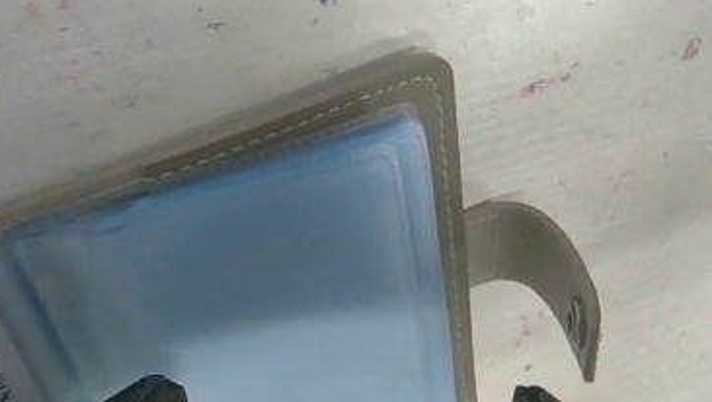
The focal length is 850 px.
the spot at pixel column 350, row 387 depth estimate: 17 cm
the spot at pixel column 0, row 209 depth value: 14 cm
more distant: the spot at pixel column 63, row 38 or the spot at pixel column 432, row 332: the spot at pixel column 432, row 332
